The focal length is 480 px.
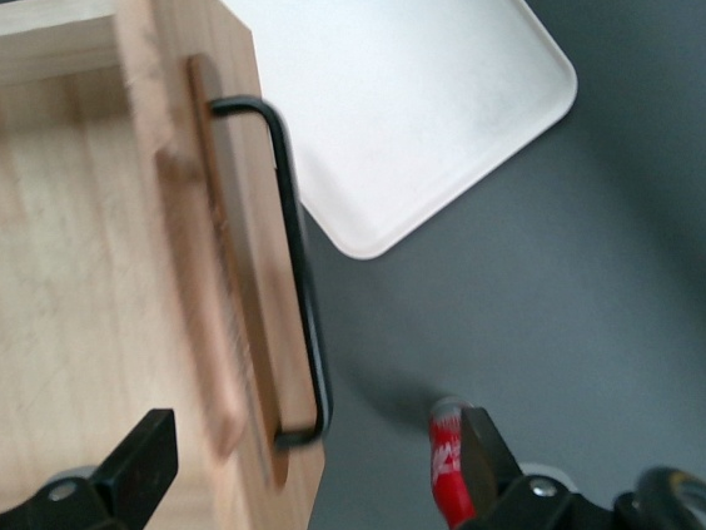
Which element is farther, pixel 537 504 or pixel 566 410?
pixel 566 410

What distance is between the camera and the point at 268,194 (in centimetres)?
23.7

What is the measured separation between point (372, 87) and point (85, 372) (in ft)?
1.108

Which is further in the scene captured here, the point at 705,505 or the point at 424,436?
the point at 424,436

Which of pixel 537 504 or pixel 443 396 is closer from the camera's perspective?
pixel 537 504

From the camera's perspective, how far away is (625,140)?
1.438ft

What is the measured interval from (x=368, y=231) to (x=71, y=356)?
0.278 meters

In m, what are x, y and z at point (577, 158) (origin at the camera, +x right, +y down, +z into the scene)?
(0.208, -0.099, 0.446)

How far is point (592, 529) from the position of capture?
9.3 cm

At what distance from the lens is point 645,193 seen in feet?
1.462

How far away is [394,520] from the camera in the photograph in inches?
21.44

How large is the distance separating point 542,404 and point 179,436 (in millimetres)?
361

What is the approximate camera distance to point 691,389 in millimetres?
477

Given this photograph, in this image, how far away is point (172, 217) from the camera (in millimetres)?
181

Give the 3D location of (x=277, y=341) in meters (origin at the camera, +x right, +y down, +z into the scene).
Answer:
(-0.037, 0.037, 0.237)

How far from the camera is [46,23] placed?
20.7cm

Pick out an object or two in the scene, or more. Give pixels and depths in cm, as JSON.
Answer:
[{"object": "handle", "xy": [302, 276], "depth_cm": 22.3}]

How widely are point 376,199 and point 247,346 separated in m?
0.285
